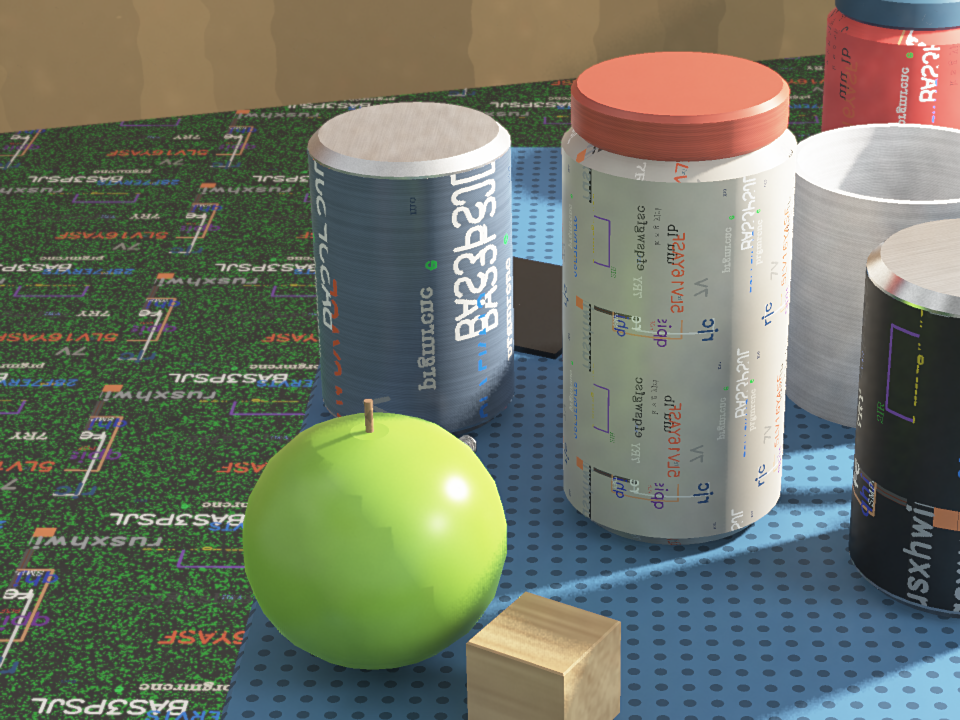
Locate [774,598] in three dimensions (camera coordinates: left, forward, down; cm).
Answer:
(-9.5, 67.5, 7.7)

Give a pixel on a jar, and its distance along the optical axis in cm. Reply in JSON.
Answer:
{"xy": [676, 294], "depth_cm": 66.1}

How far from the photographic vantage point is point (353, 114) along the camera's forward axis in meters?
0.78

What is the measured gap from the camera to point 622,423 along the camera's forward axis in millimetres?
687

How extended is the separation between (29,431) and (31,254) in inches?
24.33

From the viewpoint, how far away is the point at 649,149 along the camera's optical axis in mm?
646

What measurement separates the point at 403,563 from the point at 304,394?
2217mm

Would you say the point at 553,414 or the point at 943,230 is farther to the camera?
the point at 553,414

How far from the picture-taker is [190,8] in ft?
12.45

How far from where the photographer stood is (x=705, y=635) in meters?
0.66

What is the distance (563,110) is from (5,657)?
190.5cm

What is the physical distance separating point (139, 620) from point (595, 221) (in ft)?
5.67

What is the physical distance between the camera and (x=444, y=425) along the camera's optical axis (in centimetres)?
77.4

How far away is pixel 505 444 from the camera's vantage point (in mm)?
776

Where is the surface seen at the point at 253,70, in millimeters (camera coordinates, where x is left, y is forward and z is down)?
(419, 3870, -535)

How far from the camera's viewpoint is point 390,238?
74.1 cm

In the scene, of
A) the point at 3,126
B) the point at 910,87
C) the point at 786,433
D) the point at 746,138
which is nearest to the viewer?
the point at 746,138

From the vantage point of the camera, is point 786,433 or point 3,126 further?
point 3,126
